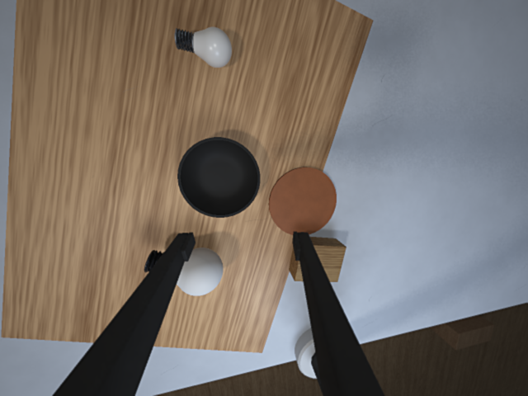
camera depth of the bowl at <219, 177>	235 mm
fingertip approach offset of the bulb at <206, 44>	142 mm
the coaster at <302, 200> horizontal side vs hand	right
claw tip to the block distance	178 mm
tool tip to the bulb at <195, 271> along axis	47 mm
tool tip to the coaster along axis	131 mm
